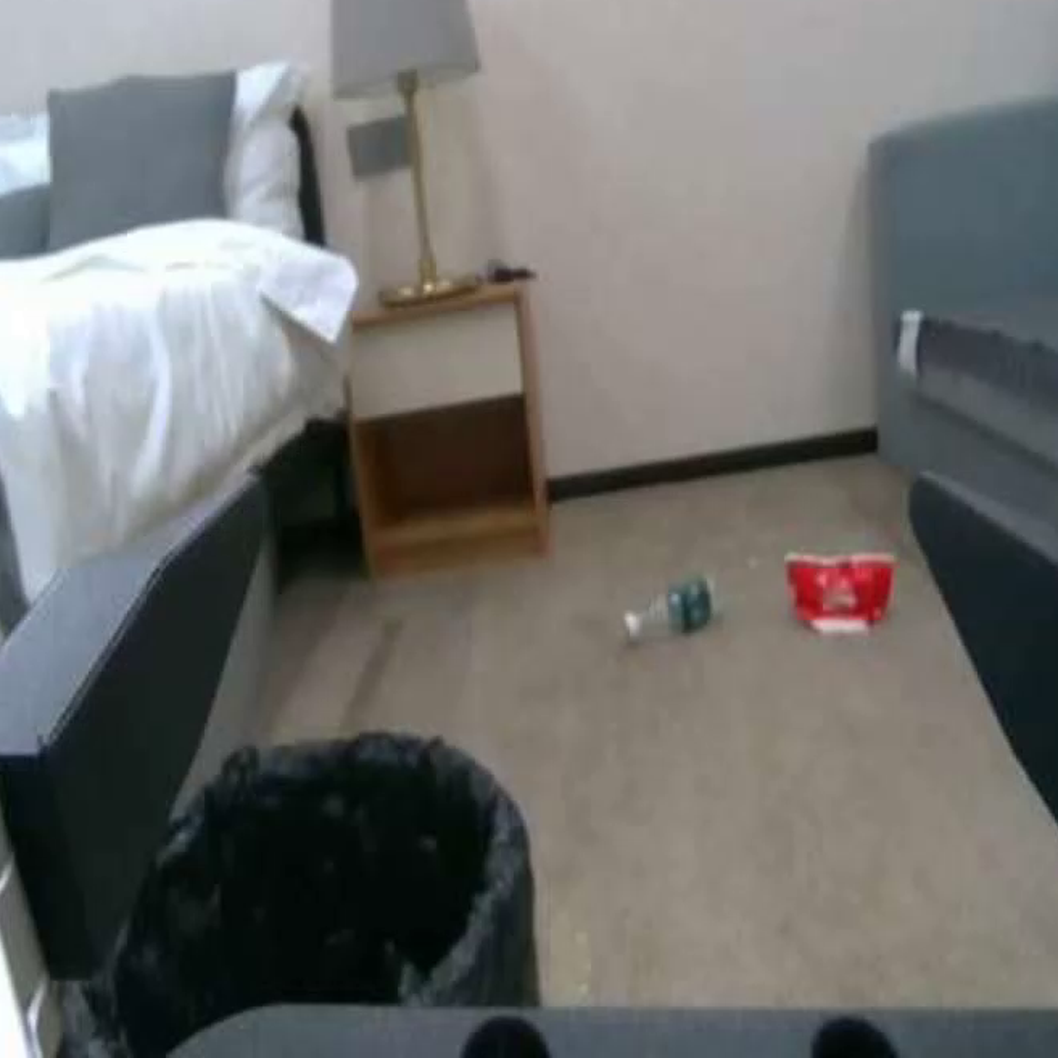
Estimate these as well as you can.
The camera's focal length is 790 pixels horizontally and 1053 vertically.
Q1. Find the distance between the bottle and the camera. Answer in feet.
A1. 4.3

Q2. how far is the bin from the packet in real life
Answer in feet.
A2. 3.0

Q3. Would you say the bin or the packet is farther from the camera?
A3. packet

